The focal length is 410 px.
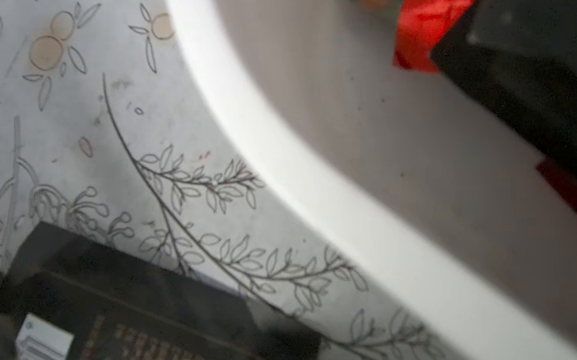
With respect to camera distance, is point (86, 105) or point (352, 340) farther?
point (86, 105)

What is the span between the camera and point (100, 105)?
0.408 feet

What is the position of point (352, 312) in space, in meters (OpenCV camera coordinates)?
(0.015, 0.030, 0.103)

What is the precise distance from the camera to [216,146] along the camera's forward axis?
11.5 centimetres

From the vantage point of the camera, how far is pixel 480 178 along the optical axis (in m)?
0.10

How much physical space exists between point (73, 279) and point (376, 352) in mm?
81

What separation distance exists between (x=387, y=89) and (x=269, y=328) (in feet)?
0.21

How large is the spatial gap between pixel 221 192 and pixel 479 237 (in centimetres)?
6.5

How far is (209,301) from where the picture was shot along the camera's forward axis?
0.11 meters

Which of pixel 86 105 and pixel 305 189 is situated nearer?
pixel 305 189

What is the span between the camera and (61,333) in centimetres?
10.8

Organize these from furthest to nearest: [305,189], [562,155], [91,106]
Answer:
[91,106]
[562,155]
[305,189]

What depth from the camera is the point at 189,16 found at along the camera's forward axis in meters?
0.05

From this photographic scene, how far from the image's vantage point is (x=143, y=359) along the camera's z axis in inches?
4.15

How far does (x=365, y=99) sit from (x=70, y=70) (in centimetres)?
9.3

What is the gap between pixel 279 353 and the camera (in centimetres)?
10.4

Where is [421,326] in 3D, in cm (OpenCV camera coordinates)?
(3.1, 3.2, 9.9)

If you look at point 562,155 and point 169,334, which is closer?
point 562,155

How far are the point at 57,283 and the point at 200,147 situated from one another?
0.05m

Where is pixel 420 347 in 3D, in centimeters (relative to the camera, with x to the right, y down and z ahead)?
(3.0, 3.6, 9.9)

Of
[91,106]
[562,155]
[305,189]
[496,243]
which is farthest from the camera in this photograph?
[91,106]

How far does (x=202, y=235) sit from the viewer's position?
113 millimetres

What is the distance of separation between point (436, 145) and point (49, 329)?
109 mm
